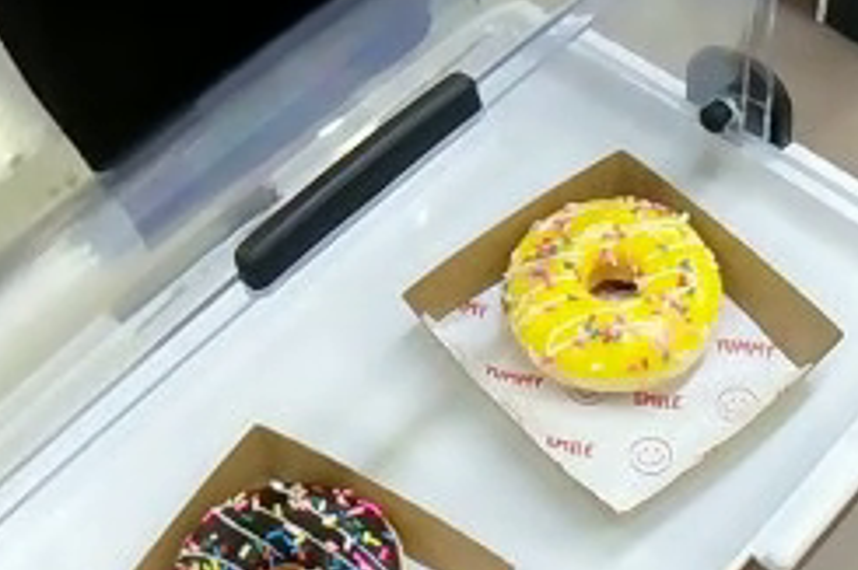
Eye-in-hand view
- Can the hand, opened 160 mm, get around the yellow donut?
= Yes
